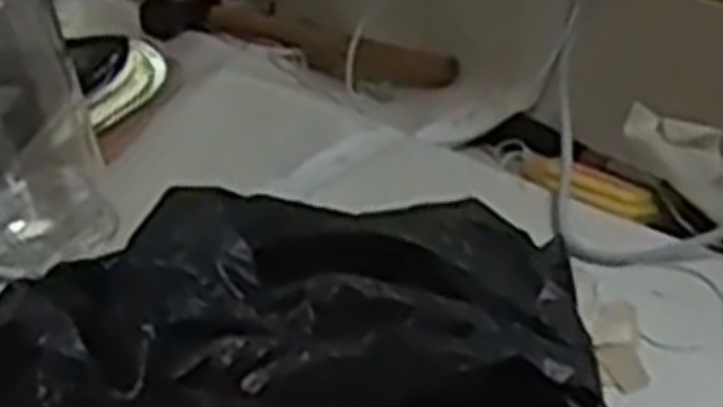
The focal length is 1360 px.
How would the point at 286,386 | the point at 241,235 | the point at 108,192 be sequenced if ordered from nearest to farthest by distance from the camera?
the point at 286,386 → the point at 241,235 → the point at 108,192

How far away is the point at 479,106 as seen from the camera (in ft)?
3.159

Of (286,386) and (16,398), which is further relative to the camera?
(16,398)

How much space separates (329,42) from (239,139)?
0.483ft

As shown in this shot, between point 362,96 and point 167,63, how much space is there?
15.4cm

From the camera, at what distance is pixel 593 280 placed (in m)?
0.744

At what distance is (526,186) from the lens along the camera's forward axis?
0.846 metres

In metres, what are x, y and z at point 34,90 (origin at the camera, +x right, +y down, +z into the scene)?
(-0.211, -0.073, 0.902)

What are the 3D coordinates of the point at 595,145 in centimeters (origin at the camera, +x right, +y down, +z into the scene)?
(15.7, -3.9, 90.7)

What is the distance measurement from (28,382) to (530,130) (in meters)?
0.544

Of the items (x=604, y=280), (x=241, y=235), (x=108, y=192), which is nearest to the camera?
(x=241, y=235)

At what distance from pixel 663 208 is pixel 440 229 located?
1.123 feet

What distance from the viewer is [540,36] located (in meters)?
0.987

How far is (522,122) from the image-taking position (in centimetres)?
97.3

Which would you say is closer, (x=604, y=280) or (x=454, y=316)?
(x=454, y=316)

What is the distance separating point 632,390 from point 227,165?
38.0 cm

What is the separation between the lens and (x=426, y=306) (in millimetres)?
476

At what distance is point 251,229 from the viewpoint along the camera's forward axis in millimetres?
590

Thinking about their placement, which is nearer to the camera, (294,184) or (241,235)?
(241,235)

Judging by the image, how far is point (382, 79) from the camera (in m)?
1.052

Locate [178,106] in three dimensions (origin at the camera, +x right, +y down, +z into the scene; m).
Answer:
(-0.133, -0.071, 1.010)

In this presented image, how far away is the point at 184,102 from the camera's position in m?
1.016

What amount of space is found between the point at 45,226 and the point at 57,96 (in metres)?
0.098
